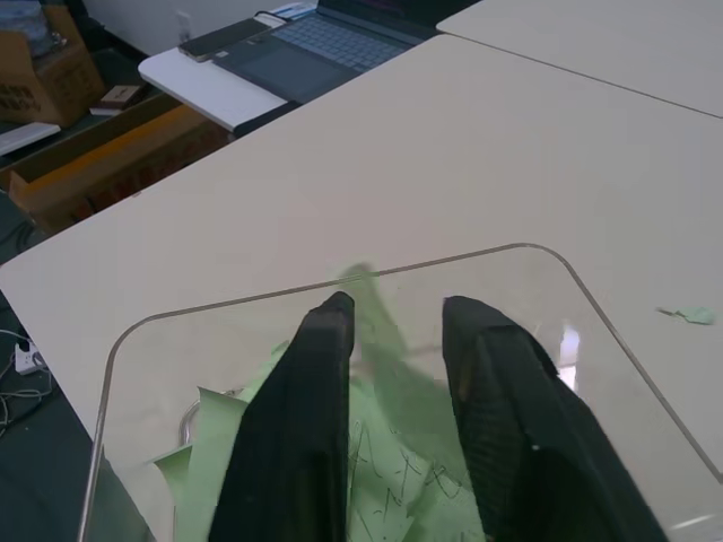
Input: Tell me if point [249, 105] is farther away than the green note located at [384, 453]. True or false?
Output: true
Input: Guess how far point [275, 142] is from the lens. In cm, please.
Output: 31.5 cm
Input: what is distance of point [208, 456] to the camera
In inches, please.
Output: 5.6 in
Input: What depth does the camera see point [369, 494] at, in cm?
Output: 13.7 cm
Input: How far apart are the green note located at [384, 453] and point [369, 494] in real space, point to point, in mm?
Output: 13 mm
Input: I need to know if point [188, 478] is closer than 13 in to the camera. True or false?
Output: true
